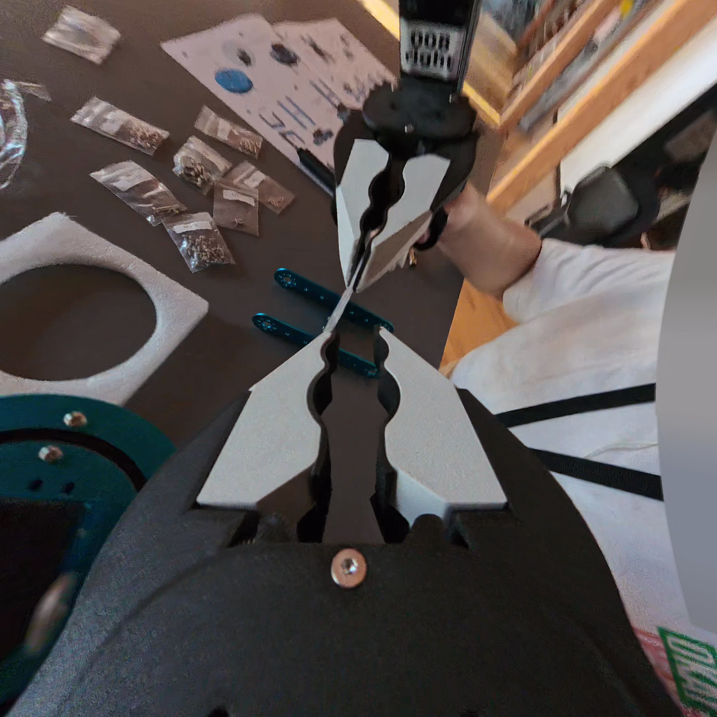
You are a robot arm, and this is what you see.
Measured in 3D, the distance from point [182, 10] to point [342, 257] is 48 cm.
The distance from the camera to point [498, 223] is 34 cm.
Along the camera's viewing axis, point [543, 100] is 468 cm out.
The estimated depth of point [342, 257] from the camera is 18 cm.
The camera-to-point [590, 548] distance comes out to 6 cm.
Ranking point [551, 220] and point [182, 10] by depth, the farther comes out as point [551, 220].
